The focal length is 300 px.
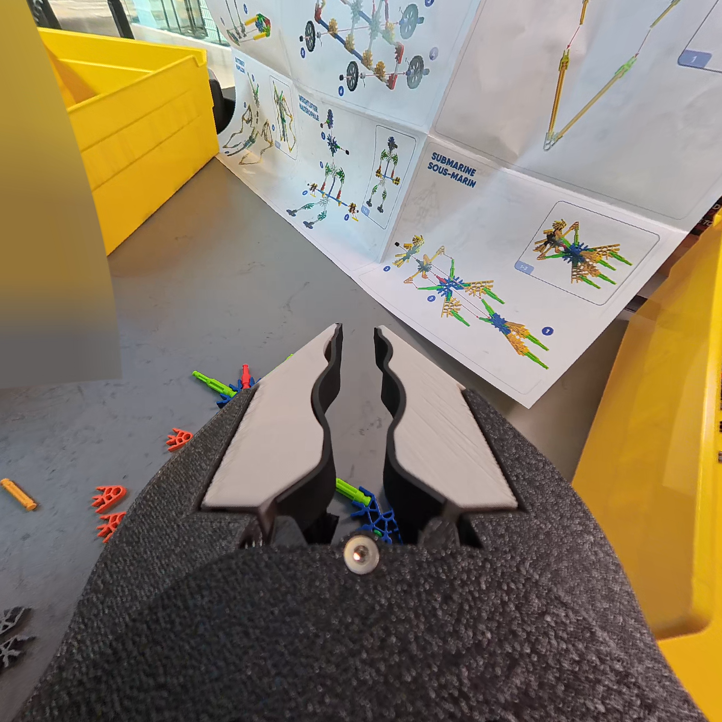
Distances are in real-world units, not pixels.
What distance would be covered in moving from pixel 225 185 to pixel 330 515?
1.311ft

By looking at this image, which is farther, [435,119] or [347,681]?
[435,119]

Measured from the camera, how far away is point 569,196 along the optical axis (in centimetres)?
21.1

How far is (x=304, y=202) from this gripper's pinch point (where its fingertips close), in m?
0.273

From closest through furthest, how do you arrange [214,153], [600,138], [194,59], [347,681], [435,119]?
[347,681], [600,138], [435,119], [194,59], [214,153]

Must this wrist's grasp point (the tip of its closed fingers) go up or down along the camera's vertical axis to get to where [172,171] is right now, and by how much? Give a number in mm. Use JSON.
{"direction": "up", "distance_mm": 198}

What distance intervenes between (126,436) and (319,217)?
0.910 feet

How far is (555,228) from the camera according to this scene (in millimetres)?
216

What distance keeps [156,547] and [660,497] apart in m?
0.143

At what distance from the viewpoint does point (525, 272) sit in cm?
22.6

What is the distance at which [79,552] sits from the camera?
0.489 feet

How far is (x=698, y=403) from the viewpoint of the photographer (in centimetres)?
10.7

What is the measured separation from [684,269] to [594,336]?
8.6 centimetres

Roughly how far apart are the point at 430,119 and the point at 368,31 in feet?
0.284

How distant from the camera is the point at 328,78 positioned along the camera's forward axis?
269 mm

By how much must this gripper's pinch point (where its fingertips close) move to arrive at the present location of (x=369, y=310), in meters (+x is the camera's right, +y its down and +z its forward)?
(0.007, -0.030, 0.111)

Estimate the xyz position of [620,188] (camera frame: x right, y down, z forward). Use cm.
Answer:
(16.7, -11.1, 19.5)

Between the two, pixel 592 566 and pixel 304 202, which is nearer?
pixel 592 566

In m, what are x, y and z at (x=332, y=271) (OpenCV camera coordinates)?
(-0.027, -0.086, 0.292)

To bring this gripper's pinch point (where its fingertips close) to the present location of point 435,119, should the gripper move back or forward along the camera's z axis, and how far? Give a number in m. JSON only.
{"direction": "forward", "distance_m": 0.078}

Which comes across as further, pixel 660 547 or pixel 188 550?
pixel 660 547

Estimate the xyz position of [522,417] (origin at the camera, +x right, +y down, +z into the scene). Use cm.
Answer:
(11.2, 4.0, 21.0)

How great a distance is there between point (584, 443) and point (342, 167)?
1.076ft

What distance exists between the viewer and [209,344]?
230mm

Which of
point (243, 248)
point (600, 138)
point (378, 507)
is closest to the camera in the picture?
point (378, 507)

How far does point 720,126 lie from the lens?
166 mm

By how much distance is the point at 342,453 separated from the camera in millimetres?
188
